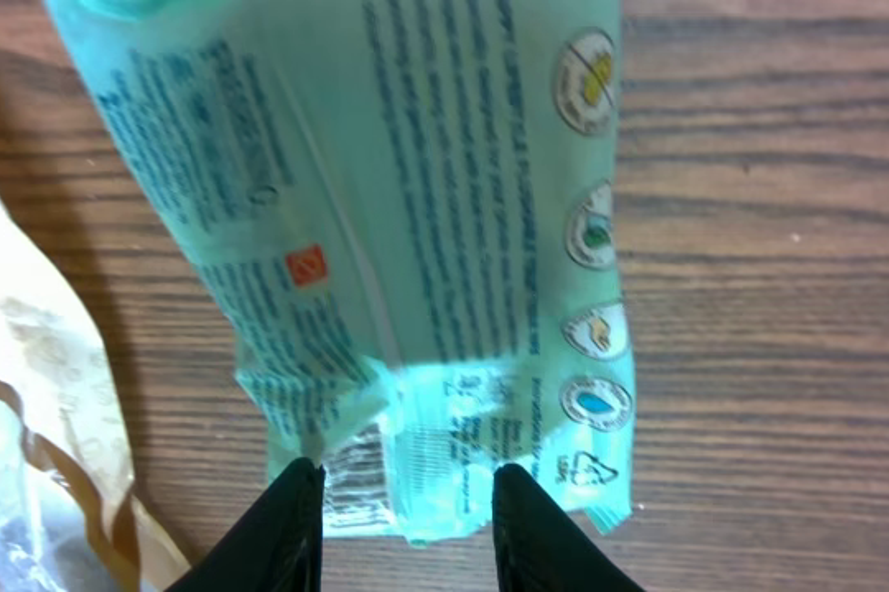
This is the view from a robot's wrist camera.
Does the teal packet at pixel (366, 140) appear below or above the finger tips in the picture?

above

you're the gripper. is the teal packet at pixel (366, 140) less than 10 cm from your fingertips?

yes

